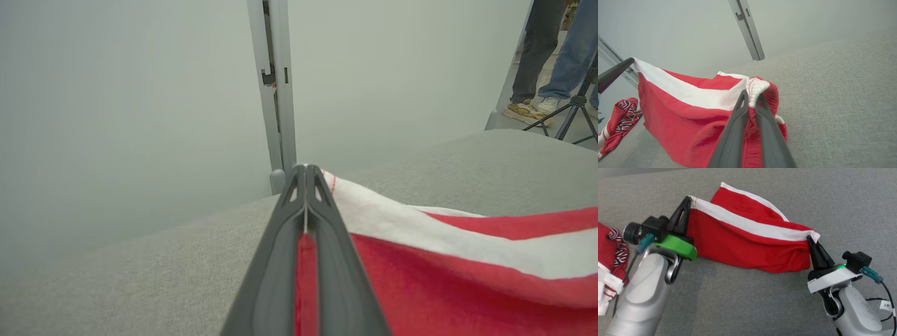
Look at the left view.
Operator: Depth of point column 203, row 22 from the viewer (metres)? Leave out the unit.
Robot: 0.426
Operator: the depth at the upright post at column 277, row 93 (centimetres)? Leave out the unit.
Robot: 54.8
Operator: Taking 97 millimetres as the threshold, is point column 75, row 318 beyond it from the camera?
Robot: yes
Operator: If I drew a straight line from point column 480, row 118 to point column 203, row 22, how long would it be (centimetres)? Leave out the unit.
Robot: 106.7
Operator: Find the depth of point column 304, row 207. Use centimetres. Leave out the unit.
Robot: 8.2
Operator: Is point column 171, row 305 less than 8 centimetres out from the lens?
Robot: no
